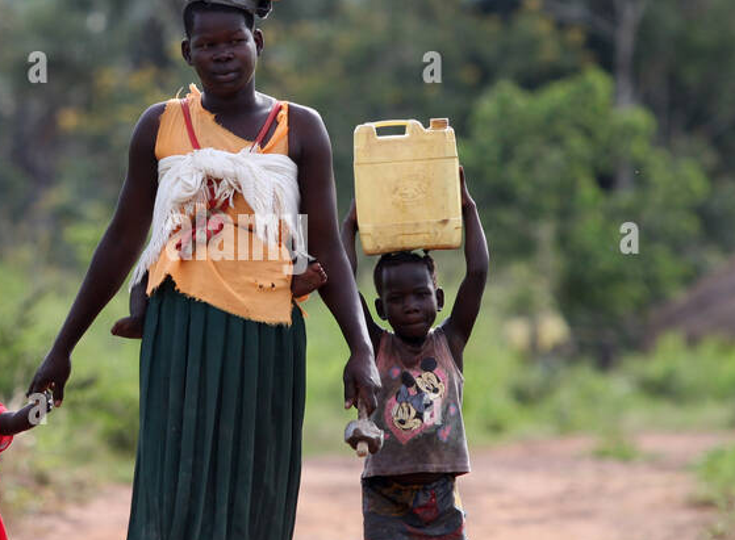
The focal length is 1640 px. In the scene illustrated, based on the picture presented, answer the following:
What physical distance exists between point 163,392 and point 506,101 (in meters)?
14.6

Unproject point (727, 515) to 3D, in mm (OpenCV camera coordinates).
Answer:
(1901, 1304, 8822)

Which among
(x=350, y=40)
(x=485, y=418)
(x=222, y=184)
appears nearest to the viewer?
(x=222, y=184)

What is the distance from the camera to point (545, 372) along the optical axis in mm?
17406

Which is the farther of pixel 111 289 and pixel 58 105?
pixel 58 105

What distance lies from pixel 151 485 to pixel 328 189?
2.94ft

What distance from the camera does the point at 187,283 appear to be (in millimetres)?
4203

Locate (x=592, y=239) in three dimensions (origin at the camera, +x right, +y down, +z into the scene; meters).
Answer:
(2.45, -0.33, 18.17)

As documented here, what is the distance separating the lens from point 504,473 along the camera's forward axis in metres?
12.0

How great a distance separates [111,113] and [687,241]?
29.4 ft

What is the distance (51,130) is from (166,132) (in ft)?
94.0

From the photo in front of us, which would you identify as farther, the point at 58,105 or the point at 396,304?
the point at 58,105

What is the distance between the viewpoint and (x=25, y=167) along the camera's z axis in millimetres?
33154

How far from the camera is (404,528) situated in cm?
467

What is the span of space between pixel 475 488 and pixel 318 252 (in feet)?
22.8

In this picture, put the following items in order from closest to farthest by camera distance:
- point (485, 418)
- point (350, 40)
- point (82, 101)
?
point (485, 418) < point (350, 40) < point (82, 101)

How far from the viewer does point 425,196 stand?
4.70 m

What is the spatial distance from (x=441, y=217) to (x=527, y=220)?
44.9ft

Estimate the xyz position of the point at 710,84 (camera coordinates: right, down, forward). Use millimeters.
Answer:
(5496, -2978, 26913)

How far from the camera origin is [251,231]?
4234 mm

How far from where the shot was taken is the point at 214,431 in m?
4.15

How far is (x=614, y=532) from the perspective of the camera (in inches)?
356

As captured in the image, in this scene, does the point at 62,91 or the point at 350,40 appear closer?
the point at 350,40
